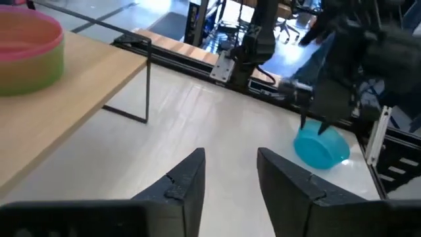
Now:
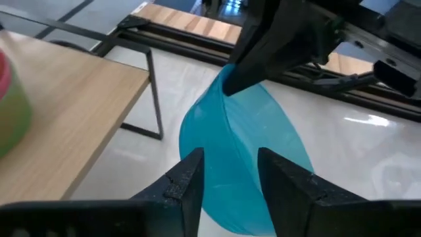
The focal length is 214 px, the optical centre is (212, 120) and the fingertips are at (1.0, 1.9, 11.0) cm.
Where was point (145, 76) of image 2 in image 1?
[144, 59]
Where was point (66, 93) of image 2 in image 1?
[87, 61]
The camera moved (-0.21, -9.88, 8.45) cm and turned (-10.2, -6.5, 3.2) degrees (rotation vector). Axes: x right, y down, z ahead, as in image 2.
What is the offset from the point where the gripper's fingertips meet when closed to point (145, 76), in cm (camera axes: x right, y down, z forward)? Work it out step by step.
In image 1: (144, 59)
Lens distortion: small
Corrected for the turn = (144, 59) rotated by (10.2, 6.5, -3.2) degrees = (162, 21)
Shift in y = 21 - 76 = -55 px
Pixels from centre = 21 - 120 = -99 px
Depth = (focal length * move down - pixels from centre * move ahead) / shift = (214 * (-9.88) - (-99) * 8.45) / (-55) = (-2114.32 - (-836.55)) / (-55) = -1277.77 / (-55) = 23.2 cm
Right of the camera = (x - centre x) * depth / focal length = (145 - 212) * 23.2 / 214 = -7.3 cm
Down from the camera = (y - centre y) * depth / focal length = (76 - 120) * 23.2 / 214 = -4.8 cm
Offset = (right, down, depth) - fingertips = (-7.3, -4.8, 23.2) - (1.0, 1.9, 11.0) = (-8.3, -6.7, 12.2) cm
Between the fingers? no
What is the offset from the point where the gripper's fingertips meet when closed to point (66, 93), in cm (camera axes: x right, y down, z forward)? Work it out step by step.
In image 1: (87, 61)
Lens distortion: small
Corrected for the turn = (87, 61) rotated by (10.2, 6.5, -3.2) degrees = (107, 29)
Shift in y = 29 - 93 = -64 px
Pixels from centre = 29 - 120 = -91 px
Depth = (focal length * move down - pixels from centre * move ahead) / shift = (214 * (-9.88) - (-91) * 8.45) / (-64) = (-2114.32 - (-768.95)) / (-64) = -1345.37 / (-64) = 21.0 cm
Right of the camera ~ -14.6 cm
Down from the camera ~ -2.7 cm
Offset = (right, down, depth) - fingertips = (-14.6, -2.7, 21.0) - (1.0, 1.9, 11.0) = (-15.6, -4.6, 10.0) cm
Between the fingers? no
